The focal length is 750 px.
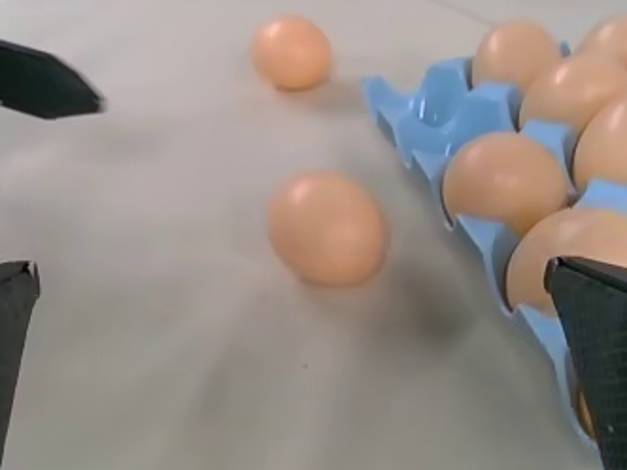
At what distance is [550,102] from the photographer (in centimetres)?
30.0

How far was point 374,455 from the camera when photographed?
220mm

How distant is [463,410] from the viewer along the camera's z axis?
23.1 centimetres

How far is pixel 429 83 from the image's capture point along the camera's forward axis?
0.366 metres

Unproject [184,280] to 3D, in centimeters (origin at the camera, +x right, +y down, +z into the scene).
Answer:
(-5.3, 1.8, 30.1)

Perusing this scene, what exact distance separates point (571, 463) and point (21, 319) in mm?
168

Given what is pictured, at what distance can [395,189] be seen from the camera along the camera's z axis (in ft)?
1.117

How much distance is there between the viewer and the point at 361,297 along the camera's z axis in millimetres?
280

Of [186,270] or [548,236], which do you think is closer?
[548,236]

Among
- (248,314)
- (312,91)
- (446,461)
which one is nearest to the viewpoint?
(446,461)

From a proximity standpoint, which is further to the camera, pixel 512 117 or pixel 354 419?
pixel 512 117

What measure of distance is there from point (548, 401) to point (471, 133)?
0.128 m

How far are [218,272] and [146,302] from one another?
0.032m

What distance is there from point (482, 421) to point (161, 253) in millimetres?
155

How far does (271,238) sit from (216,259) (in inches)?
1.19

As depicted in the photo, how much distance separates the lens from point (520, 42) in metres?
0.350

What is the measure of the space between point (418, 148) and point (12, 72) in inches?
7.43

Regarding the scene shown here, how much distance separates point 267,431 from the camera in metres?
0.232

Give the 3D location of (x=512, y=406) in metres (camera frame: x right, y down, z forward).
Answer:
(0.060, 0.052, 0.232)

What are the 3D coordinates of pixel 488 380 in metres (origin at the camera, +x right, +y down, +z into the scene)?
(0.055, 0.046, 0.242)

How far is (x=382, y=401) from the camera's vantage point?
238mm

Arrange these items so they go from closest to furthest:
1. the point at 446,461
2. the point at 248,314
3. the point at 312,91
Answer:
1. the point at 446,461
2. the point at 248,314
3. the point at 312,91

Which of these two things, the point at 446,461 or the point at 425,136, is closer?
the point at 446,461
